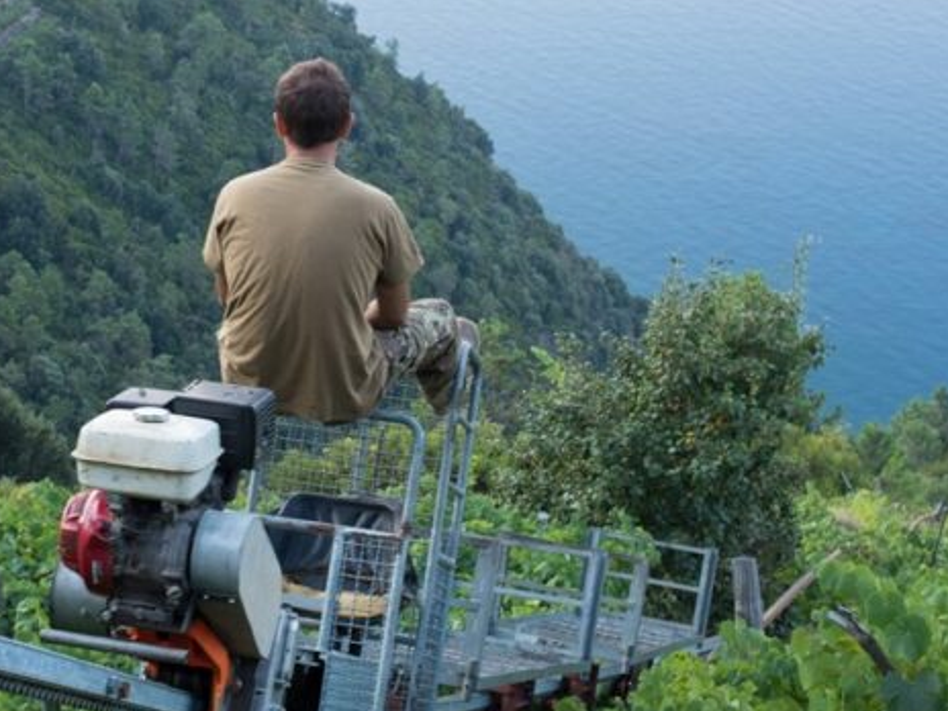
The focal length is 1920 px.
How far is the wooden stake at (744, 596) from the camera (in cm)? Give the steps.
Edges: (742, 555), (752, 628)
True size ≈ 36.4 cm
Size in pixels = sqrt((752 - 742)^2 + (628 - 555)^2) = 74 px
Distance = focal length * true size / size in pixels = 1920 * 36.4 / 74 = 944.4 cm
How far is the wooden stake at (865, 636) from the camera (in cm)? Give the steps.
Edges: (833, 606), (893, 673)
True size ≈ 31.3 cm
Size in pixels = sqrt((893 - 833)^2 + (673 - 606)^2) = 90 px
Distance = focal length * true size / size in pixels = 1920 * 31.3 / 90 = 667.7 cm
